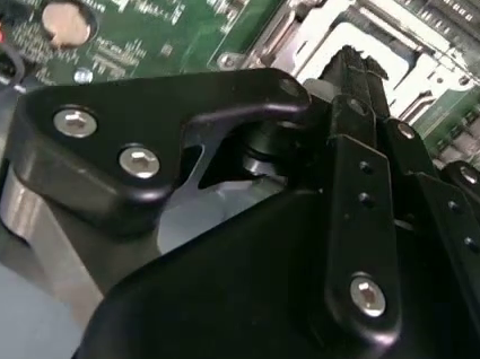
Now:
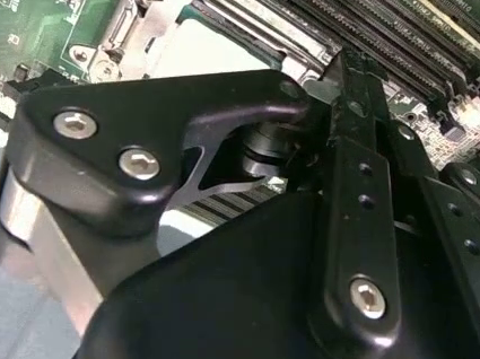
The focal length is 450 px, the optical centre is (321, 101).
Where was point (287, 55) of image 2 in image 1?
[422, 53]
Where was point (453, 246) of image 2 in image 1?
on the gripper
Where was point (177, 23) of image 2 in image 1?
[331, 27]
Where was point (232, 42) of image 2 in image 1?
[379, 42]
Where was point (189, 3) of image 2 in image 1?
[345, 9]
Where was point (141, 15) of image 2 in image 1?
[298, 21]
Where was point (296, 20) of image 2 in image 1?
[430, 22]
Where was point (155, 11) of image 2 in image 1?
[312, 17]
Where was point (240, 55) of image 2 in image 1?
[382, 54]
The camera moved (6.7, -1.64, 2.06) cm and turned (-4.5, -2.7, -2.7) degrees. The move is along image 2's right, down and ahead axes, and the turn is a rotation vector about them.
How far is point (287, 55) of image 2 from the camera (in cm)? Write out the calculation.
Same point in image 1: (422, 53)
Lens distortion: small
Corrected for the turn = (422, 53) rotated by (4.5, 2.7, 2.7) degrees = (449, 22)
Parallax in x = 449 - 287 = 162 px
Pixels from centre = 449 - 321 = 128 px
Depth = (focal length × move right - pixels from centre × move ahead) / parallax = (450 × 6.7 - 128 × 2.06) / 162 = (3015 - 263.68) / 162 = 2751.32 / 162 = 17.0 cm
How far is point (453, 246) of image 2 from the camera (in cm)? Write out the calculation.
Same point in image 1: it moves with the camera, so can't triangulate
Estimated depth ≈ 7.9 cm
